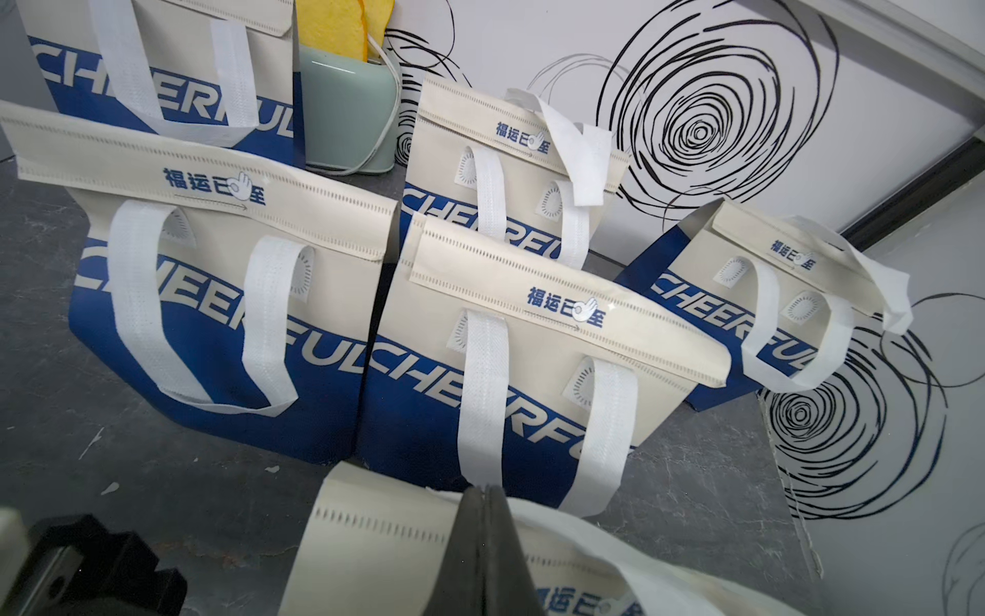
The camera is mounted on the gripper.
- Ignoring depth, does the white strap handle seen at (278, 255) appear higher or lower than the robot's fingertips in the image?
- higher
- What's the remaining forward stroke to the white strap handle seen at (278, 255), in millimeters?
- 114mm
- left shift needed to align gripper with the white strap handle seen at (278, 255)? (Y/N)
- Y
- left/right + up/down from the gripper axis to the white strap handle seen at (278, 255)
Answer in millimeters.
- 111mm left, 28mm up
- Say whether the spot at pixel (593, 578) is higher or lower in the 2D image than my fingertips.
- lower
